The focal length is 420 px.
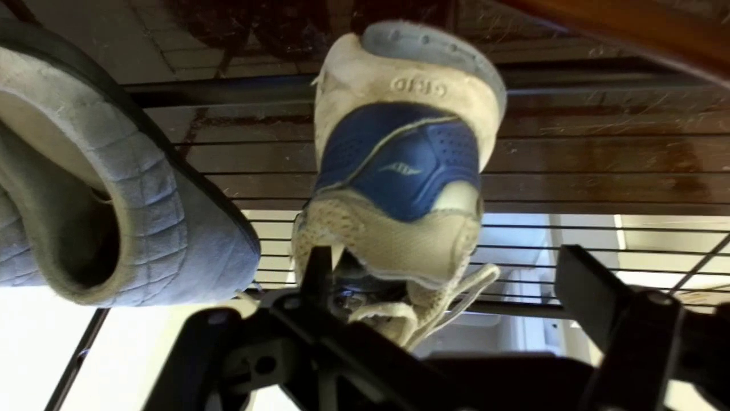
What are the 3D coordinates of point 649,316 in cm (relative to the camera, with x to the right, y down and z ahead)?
(7.0, 2.7, 10.4)

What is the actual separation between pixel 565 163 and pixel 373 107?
35.5 cm

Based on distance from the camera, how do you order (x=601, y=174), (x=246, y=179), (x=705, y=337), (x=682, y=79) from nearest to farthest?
(x=705, y=337) → (x=682, y=79) → (x=601, y=174) → (x=246, y=179)

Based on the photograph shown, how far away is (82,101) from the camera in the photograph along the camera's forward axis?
195 mm

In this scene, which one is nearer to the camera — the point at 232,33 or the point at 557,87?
the point at 557,87

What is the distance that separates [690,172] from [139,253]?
1.703 feet

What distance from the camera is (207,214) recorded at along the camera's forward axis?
0.949 ft

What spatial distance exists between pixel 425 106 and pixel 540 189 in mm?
378

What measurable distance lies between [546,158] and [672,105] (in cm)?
11.9

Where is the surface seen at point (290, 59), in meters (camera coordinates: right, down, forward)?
(-0.072, -0.140, 0.395)

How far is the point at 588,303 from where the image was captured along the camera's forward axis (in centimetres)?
13.8

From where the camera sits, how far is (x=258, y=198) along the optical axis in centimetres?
61.5

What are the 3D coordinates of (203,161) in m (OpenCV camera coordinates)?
(-0.216, -0.062, 0.556)

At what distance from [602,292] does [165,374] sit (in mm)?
123

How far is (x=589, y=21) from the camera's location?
0.556 ft

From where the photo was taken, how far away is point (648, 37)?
16.1 cm

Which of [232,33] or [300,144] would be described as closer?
[232,33]

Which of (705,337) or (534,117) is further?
(534,117)

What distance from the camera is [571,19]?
0.172m

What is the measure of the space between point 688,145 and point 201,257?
1.505 ft

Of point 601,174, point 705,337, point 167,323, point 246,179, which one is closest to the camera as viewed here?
point 705,337

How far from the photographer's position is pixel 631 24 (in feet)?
0.535

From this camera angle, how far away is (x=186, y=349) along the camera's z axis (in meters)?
0.095
